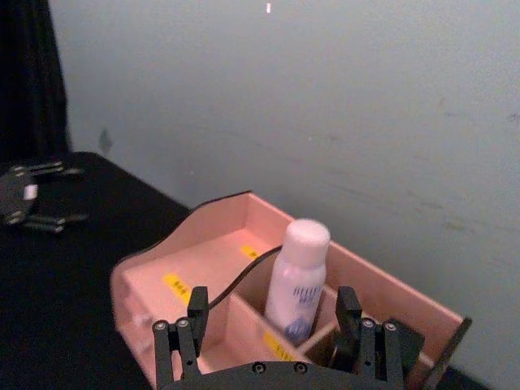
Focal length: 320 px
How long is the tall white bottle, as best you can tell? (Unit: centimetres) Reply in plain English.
10.1 cm, roughly.
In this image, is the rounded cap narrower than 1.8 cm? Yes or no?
no
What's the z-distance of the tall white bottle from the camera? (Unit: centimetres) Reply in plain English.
About 24.9 cm.
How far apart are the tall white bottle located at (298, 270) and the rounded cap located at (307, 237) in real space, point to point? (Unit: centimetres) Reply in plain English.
I get 2.8 cm.
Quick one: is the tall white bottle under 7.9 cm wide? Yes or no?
yes
